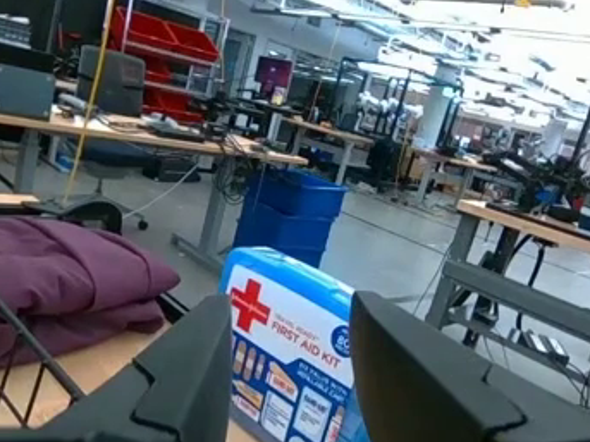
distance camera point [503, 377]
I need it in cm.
7.3 cm
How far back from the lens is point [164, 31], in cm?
492.3 cm
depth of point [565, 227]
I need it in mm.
2480 mm
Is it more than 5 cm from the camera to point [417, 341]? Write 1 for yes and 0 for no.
1
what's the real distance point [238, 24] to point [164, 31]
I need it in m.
0.812 m
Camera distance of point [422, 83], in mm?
5575 mm
